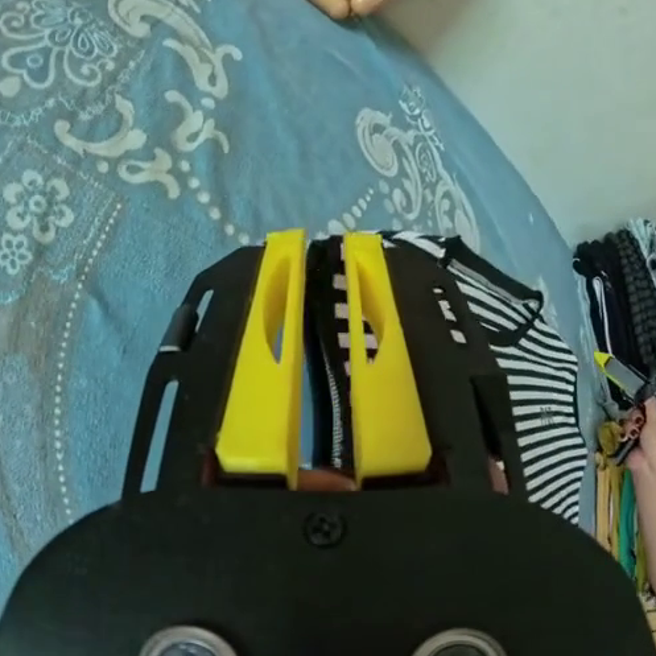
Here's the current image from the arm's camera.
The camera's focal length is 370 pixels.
Operator: Which is at a greater distance from the camera, point (79, 262) or point (62, 508)?
Robot: point (79, 262)
Operator: Camera-to-point (462, 444) range in mm? Digits only.
Robot: 70
Operator: If I'm looking through this camera, how far away is point (568, 70) in mm? Digits only.
Robot: 547
Operator: Need depth of point (333, 15) from the camera. Measure in mm. Digits only.
Robot: 391
Operator: What depth does the camera see point (89, 346) at in mm? Digits only.
Robot: 170
